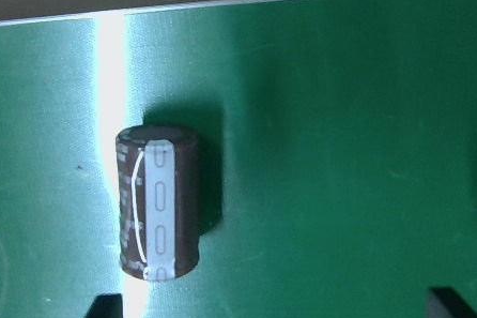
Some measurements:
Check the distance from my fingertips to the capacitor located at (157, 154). Distance is 2.4 in.
